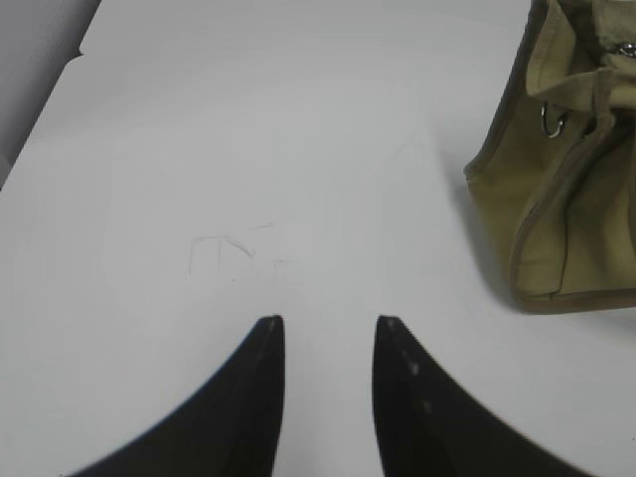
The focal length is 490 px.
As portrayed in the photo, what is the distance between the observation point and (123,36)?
70.3 cm

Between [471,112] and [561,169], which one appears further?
[471,112]

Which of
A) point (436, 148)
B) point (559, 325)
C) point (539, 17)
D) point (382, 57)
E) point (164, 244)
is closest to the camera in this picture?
point (539, 17)

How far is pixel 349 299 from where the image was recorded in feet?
1.317

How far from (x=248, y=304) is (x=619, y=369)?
0.280 meters

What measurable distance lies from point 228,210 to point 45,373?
0.199m

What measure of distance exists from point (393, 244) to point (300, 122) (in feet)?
0.658

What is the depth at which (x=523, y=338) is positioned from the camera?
37.4 cm

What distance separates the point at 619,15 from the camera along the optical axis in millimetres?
294

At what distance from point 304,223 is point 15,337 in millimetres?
252

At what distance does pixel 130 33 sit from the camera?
2.317 feet

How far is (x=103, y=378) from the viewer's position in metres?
0.364

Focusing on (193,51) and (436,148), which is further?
(193,51)

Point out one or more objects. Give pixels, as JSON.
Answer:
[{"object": "small metal ring", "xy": [552, 122]}]

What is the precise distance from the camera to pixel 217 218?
18.31 inches

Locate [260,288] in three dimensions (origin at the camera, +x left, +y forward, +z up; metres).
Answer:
(0.048, 0.411, -0.056)

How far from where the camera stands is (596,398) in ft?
1.123

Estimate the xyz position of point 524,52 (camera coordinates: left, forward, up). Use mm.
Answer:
(-138, 331, 114)
